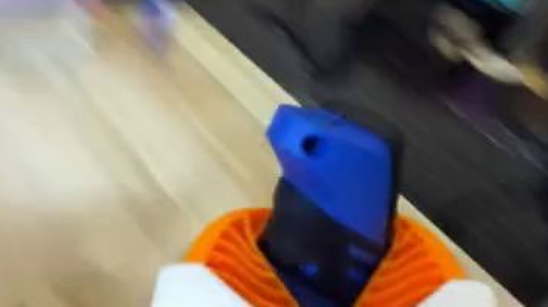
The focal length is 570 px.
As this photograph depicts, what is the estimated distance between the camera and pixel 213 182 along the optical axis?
64.5 centimetres

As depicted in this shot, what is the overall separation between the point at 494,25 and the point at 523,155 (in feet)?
2.968

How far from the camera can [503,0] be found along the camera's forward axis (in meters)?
3.373

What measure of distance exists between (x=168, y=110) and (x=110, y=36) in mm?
203

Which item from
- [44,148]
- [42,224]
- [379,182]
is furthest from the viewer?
[44,148]

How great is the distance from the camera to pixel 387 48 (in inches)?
78.91

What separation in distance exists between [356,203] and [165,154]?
20.83 inches

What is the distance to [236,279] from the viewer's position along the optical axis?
139 millimetres

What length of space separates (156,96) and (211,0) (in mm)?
2756

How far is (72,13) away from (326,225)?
740mm

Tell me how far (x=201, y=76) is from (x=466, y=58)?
8.663ft

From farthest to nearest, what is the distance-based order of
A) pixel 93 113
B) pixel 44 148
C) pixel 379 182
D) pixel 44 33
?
pixel 44 33
pixel 93 113
pixel 44 148
pixel 379 182

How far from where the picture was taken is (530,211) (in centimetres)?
250.8

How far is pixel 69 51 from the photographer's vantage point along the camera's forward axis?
802mm

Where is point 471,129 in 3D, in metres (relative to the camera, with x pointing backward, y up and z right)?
(-3.067, 0.133, 1.086)

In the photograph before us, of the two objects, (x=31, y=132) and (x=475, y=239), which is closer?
(x=31, y=132)

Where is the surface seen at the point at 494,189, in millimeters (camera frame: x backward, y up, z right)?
(-2608, -172, 1041)

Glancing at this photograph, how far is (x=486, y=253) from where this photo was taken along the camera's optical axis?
217.1cm

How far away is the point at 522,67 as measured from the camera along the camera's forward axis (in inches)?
126.57

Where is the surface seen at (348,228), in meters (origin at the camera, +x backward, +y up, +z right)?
(-0.156, -0.021, 0.021)

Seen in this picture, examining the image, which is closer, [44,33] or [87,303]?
[87,303]

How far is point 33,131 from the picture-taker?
640 millimetres

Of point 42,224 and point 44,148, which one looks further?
point 44,148
